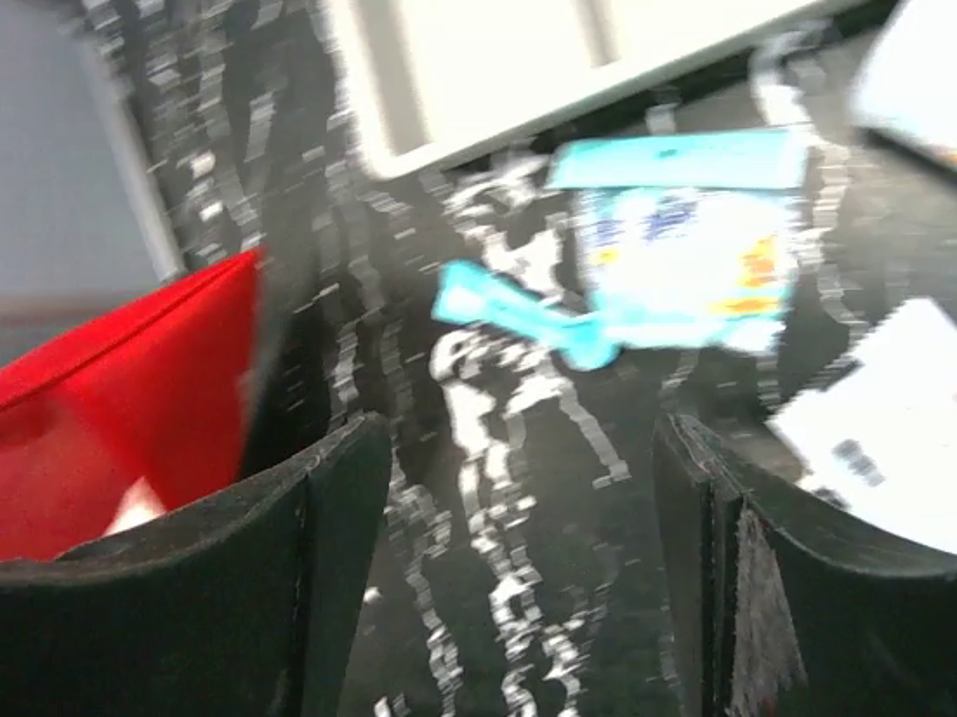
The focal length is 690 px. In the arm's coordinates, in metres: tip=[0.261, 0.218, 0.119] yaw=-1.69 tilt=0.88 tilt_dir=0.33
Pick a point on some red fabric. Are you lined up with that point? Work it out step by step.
Red fabric: pixel (132, 396)
Where the gripper would land if it went straight down: (662, 368)
Offset right in the image ≈ -0.150 m
Offset up in the image ≈ -0.008 m
Image right, in the arm's axes = (cos(yaw), sin(yaw)) = (cos(-1.69), sin(-1.69)) = (-0.119, -0.993)
Image up, in the arm's axes = (-sin(yaw), cos(yaw)) = (0.993, -0.119)
Move = offset right · image right + offset up · image up = -0.150 · (-0.119, -0.993) + (-0.008) · (0.993, -0.119) = (0.010, 0.150) m
New position = tip + move = (0.261, 0.218) + (0.010, 0.150) = (0.271, 0.368) m
Distance to move = √(0.010² + 0.150²) = 0.150 m
Lined up (within 0.02 m)? 0.150 ≥ 0.02, so no
